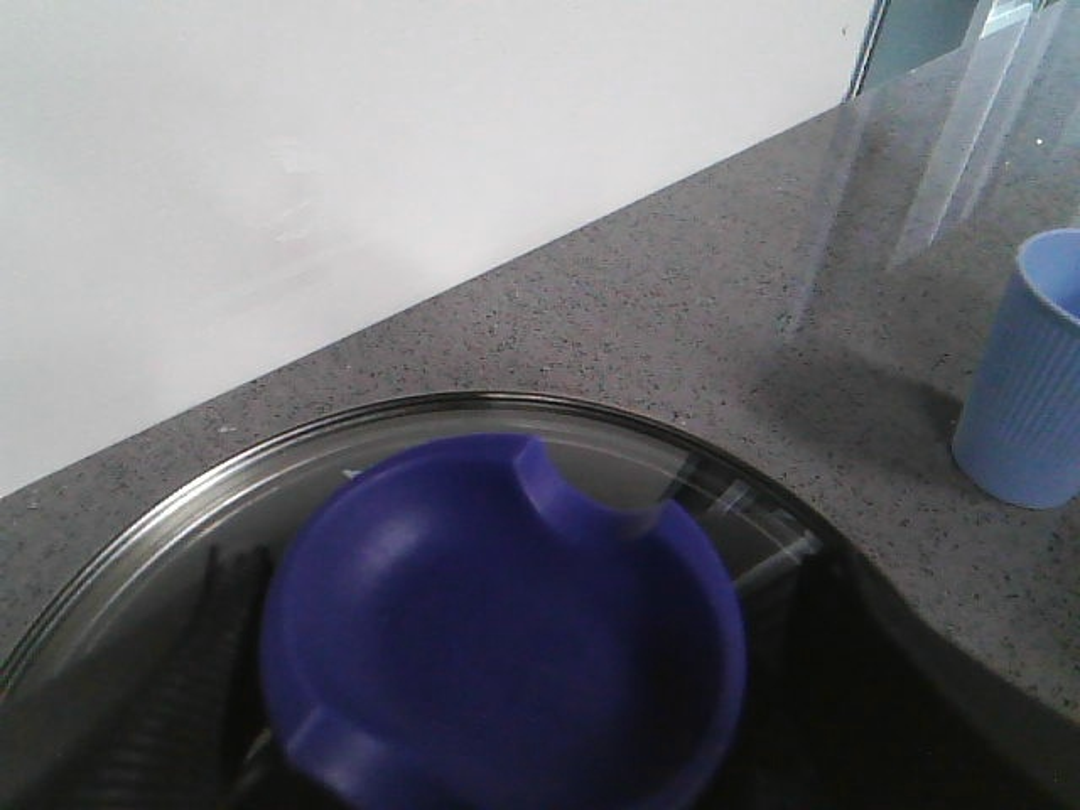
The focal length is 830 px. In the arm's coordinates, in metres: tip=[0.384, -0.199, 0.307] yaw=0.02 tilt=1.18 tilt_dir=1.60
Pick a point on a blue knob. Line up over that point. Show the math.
Blue knob: pixel (507, 625)
Going straight down, the gripper lands at: (538, 609)
Offset right in the image ≈ -0.004 m
Offset up in the image ≈ -0.003 m
Image right, in the arm's axes = (cos(yaw), sin(yaw)) = (cos(0.02), sin(0.02)) = (1.000, 0.020)
Image up, in the arm's axes = (-sin(yaw), cos(yaw)) = (-0.020, 1.000)
Move = offset right * image right + offset up * image up = -0.004 * (1.000, 0.020) + (-0.003) * (-0.020, 1.000) = (-0.004, -0.003) m
New position = tip + move = (0.384, -0.199) + (-0.004, -0.003) = (0.380, -0.202) m
Distance to move = sqrt((-0.004)^2 + (-0.003)^2) = 0.005 m
Lined up before moving (within 0.02 m)? 0.005 < 0.02, so yes
